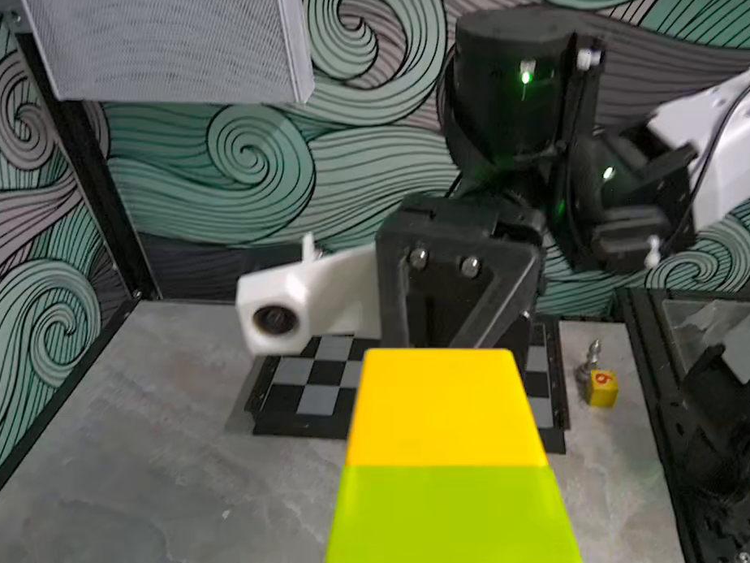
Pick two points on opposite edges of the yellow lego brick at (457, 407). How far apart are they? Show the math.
Real size ≈ 3.1 cm
Opposite edges: (355, 407), (529, 407)
Size in pixels = 529 - 355 = 174 px
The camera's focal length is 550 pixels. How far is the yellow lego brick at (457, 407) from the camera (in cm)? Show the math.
Depth = focal length * real size / size in pixels = 550 * 3.1 / 174 = 9.8 cm
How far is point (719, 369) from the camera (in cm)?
50.1
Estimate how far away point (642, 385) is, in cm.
67.5
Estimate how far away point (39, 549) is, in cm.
53.4
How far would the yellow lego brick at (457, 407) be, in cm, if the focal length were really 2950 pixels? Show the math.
Depth = focal length * real size / size in pixels = 2950 * 3.1 / 174 = 52.6 cm
